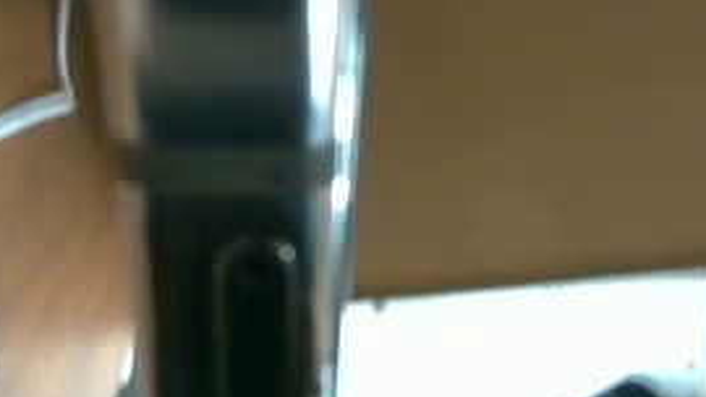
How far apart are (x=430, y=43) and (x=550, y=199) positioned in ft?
0.689

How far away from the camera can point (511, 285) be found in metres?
0.952

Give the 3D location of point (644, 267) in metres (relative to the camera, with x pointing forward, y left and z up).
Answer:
(0.930, -0.305, -0.072)

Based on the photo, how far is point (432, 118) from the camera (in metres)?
0.891

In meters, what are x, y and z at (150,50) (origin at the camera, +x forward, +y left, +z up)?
(0.049, 0.012, 0.009)

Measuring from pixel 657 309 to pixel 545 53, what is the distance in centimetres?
184.5

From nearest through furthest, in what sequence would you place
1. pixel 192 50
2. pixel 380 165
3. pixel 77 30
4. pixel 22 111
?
pixel 192 50
pixel 22 111
pixel 77 30
pixel 380 165

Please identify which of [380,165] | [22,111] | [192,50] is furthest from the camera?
[380,165]

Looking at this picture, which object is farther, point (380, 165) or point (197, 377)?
point (380, 165)

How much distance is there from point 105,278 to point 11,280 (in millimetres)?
207

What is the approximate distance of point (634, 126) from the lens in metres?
0.878

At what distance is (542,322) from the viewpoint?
8.269 feet

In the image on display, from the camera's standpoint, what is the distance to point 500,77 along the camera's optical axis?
0.869 m

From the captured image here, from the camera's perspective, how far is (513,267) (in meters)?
0.947

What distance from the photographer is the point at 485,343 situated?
2.541 metres

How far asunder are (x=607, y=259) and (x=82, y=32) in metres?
0.598

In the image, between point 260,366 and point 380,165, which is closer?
point 260,366

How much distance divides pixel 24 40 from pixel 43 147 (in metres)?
0.090

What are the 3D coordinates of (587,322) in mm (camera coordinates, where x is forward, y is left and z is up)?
(2521, -664, -352)

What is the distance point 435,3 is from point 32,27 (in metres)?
0.388

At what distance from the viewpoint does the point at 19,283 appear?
1.980 feet

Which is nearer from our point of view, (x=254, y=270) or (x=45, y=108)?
(x=254, y=270)

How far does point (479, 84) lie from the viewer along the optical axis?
2.867 ft
